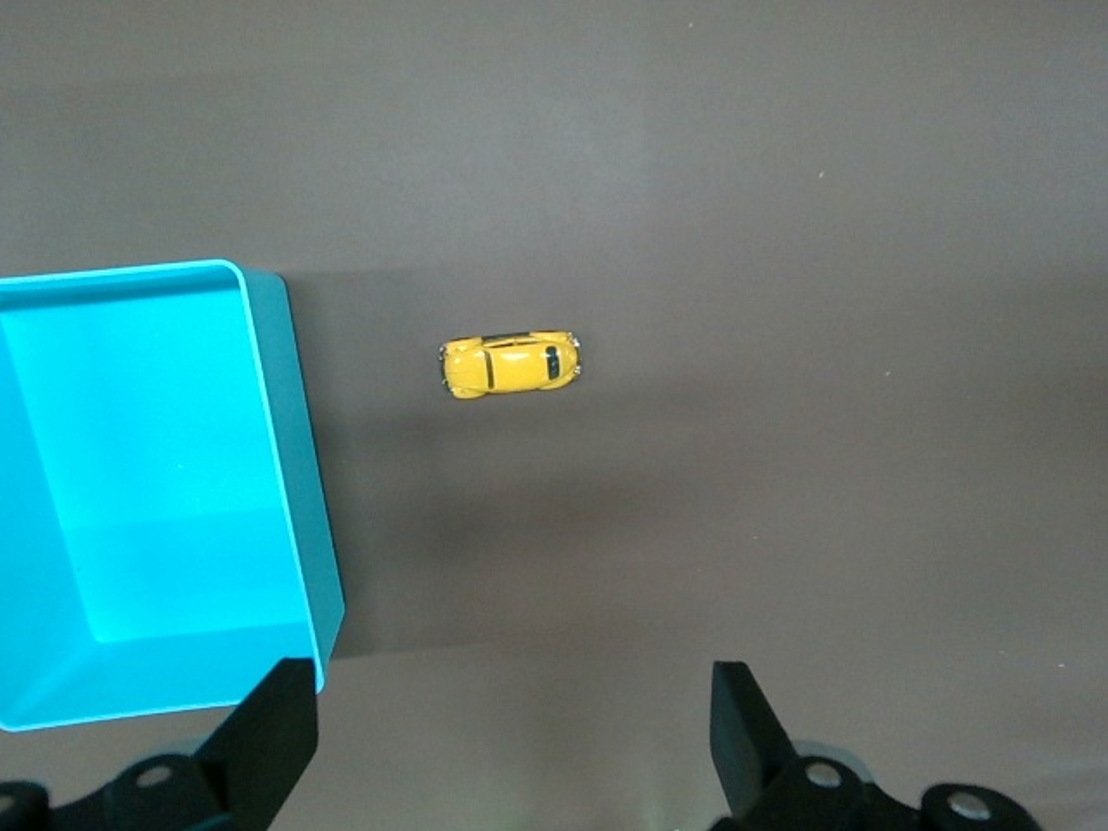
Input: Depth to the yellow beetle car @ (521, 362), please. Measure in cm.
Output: 51.9 centimeters.
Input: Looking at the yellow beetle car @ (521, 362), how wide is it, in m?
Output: 0.046 meters.
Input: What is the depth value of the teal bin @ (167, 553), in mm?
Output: 571 millimeters.
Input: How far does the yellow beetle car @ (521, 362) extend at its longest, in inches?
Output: 4.3 inches.
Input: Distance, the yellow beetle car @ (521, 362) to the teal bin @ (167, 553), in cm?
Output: 35.0 centimeters.
